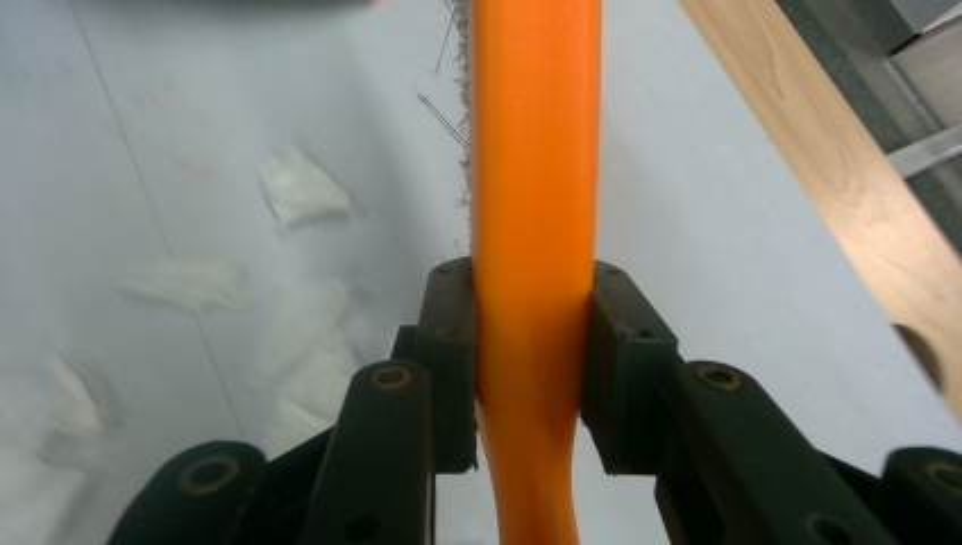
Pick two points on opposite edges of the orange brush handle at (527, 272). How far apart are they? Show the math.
Real size ≈ 2.1 cm
Endpoints: (475, 272), (591, 272)
Size in pixels = 591 - 475 = 116 px
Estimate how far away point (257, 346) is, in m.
0.19
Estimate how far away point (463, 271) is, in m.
0.11
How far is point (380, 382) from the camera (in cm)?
7.1
